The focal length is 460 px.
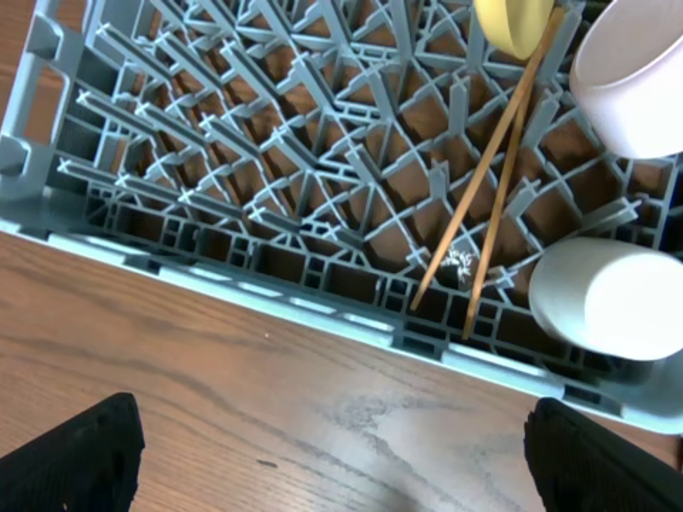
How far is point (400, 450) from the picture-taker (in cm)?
35.9

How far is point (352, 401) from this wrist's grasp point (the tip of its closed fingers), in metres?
0.29

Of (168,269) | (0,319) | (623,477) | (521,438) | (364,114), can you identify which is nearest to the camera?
(623,477)

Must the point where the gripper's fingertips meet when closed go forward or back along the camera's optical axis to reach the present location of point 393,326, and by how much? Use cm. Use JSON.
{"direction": "forward", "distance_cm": 20.5}

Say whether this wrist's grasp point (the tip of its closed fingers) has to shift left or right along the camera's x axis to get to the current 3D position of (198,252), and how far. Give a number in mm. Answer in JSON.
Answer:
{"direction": "left", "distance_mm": 119}

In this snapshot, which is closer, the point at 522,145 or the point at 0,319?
the point at 522,145

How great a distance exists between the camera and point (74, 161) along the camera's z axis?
396mm

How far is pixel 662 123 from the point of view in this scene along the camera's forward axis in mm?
246

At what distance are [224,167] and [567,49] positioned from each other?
0.27m

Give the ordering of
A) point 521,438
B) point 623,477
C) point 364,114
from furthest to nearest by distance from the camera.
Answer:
point 364,114, point 521,438, point 623,477

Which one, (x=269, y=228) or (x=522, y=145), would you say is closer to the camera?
(x=522, y=145)

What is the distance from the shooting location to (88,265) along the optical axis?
0.44 m

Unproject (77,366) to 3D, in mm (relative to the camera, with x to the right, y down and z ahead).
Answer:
(-250, 105, 432)

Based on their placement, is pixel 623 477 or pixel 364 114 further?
pixel 364 114

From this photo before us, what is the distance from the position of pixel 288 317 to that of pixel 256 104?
0.670ft

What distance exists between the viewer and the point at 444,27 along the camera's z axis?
361mm

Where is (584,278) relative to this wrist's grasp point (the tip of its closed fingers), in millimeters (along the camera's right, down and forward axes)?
(135, -22, 159)

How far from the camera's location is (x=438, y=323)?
0.34 m

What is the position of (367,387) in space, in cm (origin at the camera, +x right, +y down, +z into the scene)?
(2.1, 10.5, 36.8)

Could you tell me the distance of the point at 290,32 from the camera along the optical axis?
38.9 cm

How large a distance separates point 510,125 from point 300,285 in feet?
0.66

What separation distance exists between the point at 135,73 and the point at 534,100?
1.155 feet

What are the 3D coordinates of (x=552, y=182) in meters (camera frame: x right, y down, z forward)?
(0.152, -0.053, 0.333)

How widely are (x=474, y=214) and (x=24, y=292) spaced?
17.08 inches

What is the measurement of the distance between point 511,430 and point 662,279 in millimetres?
163

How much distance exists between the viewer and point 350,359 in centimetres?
37.3

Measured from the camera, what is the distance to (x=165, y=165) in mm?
404
